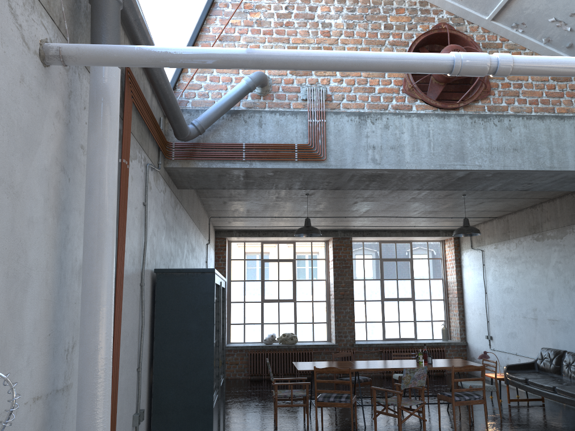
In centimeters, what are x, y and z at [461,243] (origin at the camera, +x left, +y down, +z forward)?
(-484, 78, 1404)

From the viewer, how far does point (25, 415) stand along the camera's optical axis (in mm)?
2084

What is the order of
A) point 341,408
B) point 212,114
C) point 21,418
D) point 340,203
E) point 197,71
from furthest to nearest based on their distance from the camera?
point 340,203
point 341,408
point 197,71
point 212,114
point 21,418

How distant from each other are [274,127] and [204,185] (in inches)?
50.4

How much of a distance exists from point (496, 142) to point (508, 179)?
2.16 feet

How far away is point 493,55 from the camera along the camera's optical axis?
7.90 ft

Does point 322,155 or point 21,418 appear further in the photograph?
point 322,155

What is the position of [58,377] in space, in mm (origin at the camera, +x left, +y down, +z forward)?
(1113, 789, 2442)

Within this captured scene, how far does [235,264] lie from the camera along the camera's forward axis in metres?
14.4

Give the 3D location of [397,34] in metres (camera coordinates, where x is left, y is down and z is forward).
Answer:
(-1.31, -2.16, 6.02)

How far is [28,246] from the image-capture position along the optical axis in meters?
2.11

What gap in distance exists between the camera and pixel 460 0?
19.3 feet

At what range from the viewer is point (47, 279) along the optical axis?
232cm

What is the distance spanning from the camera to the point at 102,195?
7.83ft

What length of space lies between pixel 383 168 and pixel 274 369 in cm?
877

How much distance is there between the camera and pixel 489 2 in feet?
18.8

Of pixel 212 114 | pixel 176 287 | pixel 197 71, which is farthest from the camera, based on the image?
pixel 197 71

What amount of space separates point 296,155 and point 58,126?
3325 mm

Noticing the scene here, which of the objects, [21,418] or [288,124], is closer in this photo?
[21,418]

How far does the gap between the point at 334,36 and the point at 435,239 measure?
976 centimetres

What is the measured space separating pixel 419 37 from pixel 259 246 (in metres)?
9.36

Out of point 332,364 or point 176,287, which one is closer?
point 176,287

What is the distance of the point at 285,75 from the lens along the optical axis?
583cm
